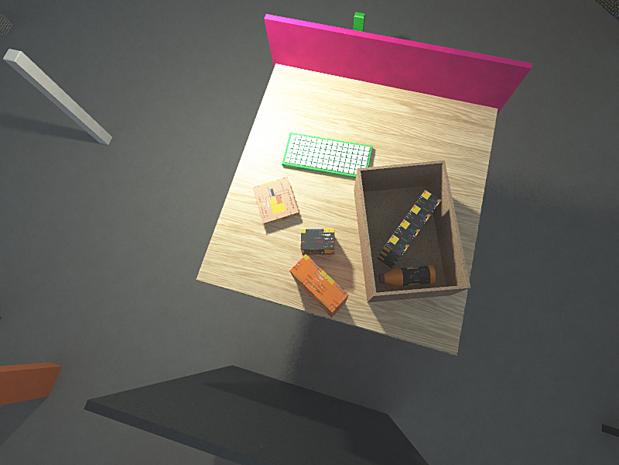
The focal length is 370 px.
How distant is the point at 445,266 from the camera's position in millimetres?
1143

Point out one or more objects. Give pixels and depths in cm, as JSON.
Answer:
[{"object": "box", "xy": [275, 201], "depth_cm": 123.6}, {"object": "keyboard", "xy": [326, 155], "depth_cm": 128.5}, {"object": "bottle", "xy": [409, 276], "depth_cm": 110.9}]

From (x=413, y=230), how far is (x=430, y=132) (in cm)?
46.6

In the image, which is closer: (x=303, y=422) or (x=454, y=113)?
(x=303, y=422)

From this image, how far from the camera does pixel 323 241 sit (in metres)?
1.138

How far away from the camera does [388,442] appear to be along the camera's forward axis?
126.9cm

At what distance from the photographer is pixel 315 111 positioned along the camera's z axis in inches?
53.41

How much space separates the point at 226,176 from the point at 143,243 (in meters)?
0.655

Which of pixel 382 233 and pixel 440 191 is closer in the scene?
pixel 440 191

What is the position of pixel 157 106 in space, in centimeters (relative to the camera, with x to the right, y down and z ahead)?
(-104.9, -86.7, 252.7)

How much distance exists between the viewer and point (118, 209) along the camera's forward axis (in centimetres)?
232.0

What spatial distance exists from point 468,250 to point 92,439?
82.99 inches

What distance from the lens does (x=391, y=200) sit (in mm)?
1239

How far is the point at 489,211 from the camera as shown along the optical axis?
7.190ft

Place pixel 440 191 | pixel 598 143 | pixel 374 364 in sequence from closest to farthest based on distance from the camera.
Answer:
1. pixel 440 191
2. pixel 374 364
3. pixel 598 143

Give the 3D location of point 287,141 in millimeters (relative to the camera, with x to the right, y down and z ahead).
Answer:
(-80, -329, 1327)

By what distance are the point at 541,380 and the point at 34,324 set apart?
9.308 ft

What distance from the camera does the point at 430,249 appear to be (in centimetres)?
118.5
